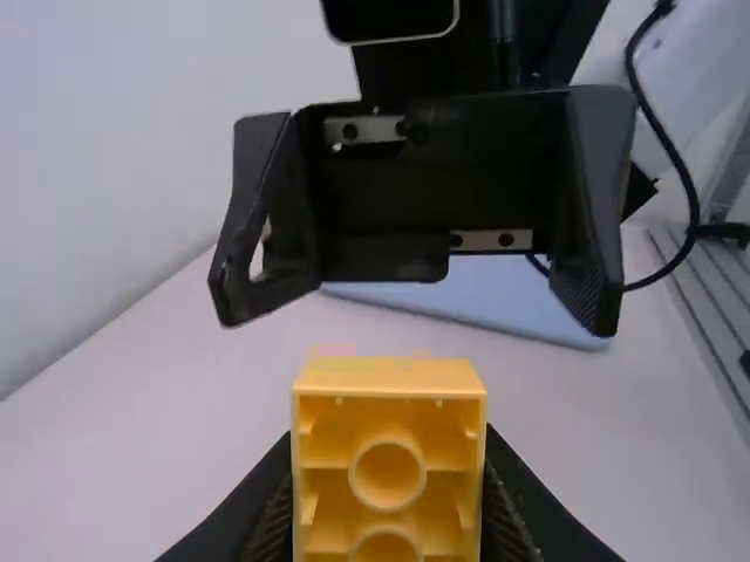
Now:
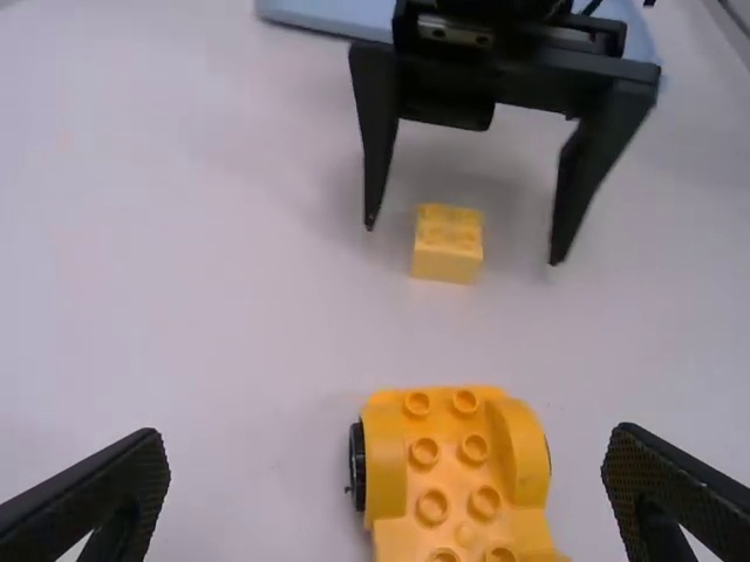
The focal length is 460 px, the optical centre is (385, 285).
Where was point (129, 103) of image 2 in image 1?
[240, 385]
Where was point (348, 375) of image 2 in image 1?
out of view
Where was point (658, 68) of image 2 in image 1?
moved
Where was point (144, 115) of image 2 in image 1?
[252, 396]
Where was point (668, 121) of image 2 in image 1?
[616, 367]
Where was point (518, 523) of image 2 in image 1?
out of view
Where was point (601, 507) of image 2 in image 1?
out of view
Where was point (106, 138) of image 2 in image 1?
[230, 420]
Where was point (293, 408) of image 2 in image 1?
out of view
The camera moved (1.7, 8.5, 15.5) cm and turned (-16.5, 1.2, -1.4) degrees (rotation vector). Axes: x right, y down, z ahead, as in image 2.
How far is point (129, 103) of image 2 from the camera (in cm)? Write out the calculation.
Same point in image 1: (240, 385)
Lens distortion: small
Corrected for the turn = (240, 385) rotated by (16.5, -1.2, 1.4) degrees = (231, 248)
Shift in y = 248 − 103 = 145 px
Pixels from centre = 248 − 285 = -37 px
Depth = (focal length × move down − pixels from centre × move ahead) / shift = (460 × 8.5 − (-37) × 15.5) / 145 = (3910 − (-573.5)) / 145 = 4483.5 / 145 = 30.9 cm
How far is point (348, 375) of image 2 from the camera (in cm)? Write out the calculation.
Same point in image 1: out of view, so can't triangulate
Estimated depth ≈ 18.4 cm
